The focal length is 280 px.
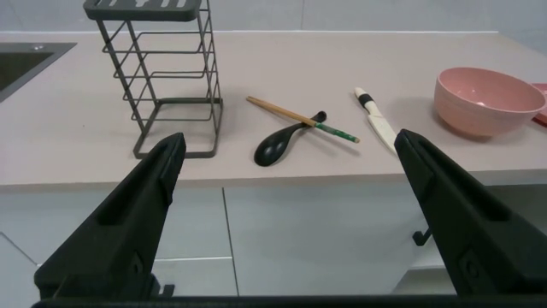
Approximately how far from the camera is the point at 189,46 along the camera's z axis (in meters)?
0.736

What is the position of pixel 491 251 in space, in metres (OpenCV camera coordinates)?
(0.058, 0.024, 0.073)

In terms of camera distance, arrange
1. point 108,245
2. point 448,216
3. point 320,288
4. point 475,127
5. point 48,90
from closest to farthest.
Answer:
point 108,245, point 448,216, point 475,127, point 48,90, point 320,288

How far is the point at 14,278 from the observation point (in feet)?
1.901

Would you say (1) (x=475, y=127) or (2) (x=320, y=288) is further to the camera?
(2) (x=320, y=288)

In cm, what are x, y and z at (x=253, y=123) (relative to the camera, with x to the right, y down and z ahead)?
(-3.2, -5.9, 47.2)

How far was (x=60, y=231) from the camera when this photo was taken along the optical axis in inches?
18.62

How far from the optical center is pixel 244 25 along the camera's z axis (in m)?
0.814

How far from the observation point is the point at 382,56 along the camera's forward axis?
707 millimetres

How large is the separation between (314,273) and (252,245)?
0.606 feet

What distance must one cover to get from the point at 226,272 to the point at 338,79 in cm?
47.6

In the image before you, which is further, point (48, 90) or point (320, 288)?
point (320, 288)

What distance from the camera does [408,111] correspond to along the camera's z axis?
0.509 meters

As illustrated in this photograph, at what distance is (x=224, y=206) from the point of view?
0.431 meters

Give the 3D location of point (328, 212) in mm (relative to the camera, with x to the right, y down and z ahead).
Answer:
(92, 88, 456)

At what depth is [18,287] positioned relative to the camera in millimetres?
607

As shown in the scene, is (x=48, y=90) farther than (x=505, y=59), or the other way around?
(x=505, y=59)

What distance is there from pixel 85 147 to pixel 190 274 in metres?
0.324

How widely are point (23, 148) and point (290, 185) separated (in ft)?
1.332

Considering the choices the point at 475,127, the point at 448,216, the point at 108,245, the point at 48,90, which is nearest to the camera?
the point at 108,245

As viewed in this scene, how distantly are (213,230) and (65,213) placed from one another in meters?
0.231

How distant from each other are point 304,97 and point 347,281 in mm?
437

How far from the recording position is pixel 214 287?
63.2cm
